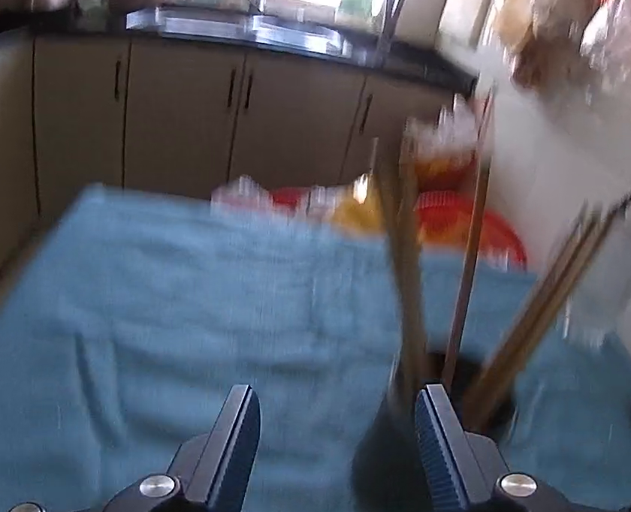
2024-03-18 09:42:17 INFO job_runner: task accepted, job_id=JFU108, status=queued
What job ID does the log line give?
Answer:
The job ID is JFU108.
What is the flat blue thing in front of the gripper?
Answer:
It is a table covered with a blue cloth.
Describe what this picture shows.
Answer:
A blurry view past two gripper fingers shows a dark container of thin sticks on a blue cloth, with red and yellow items and kitchen cabinets behind it.
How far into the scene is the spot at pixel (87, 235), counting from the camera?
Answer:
45.7 cm
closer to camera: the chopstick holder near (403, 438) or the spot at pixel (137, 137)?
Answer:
the chopstick holder near (403, 438)
